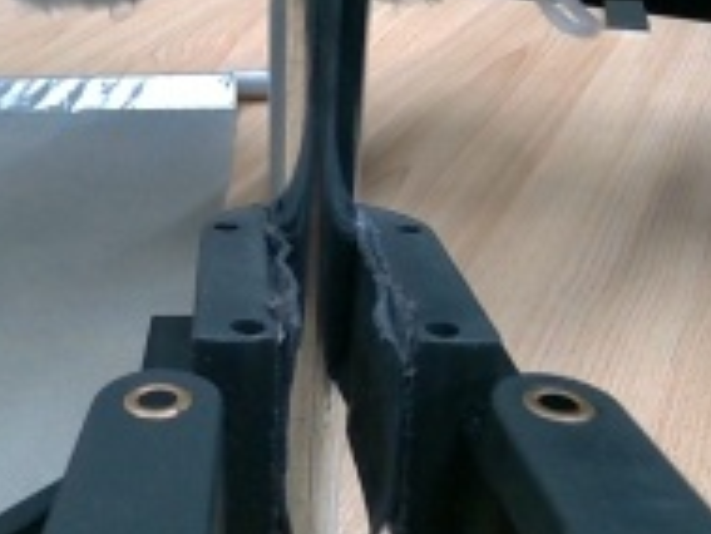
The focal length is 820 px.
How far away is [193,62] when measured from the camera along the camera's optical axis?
1.304ft

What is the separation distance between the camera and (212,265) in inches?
3.58

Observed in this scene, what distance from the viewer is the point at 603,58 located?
1.377 ft

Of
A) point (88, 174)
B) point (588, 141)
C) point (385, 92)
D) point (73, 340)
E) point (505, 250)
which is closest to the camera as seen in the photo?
point (73, 340)

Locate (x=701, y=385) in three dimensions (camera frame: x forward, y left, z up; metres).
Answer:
(0.226, -0.087, -0.030)

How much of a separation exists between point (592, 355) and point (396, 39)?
250 mm

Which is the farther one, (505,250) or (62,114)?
(62,114)

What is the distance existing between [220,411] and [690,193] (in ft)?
0.90

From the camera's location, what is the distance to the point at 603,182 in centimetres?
31.5

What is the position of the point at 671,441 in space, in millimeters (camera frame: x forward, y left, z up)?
(208, -73, -41)

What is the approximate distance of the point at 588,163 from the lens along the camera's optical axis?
32.6 cm

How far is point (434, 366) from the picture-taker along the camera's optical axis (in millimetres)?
79

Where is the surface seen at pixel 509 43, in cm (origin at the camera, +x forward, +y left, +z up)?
(43.3, -7.8, 11.6)

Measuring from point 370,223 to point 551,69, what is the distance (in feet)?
1.07

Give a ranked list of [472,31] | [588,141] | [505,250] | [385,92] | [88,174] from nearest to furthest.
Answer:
[505,250] → [88,174] → [588,141] → [385,92] → [472,31]

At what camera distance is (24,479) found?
18.2cm

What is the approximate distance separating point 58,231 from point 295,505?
18.8 centimetres

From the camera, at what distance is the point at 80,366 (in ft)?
0.70

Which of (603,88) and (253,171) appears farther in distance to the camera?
(603,88)

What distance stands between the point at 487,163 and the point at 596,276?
0.07 metres

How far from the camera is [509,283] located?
25.8cm

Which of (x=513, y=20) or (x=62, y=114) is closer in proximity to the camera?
(x=62, y=114)

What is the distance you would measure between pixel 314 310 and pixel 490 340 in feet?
0.08
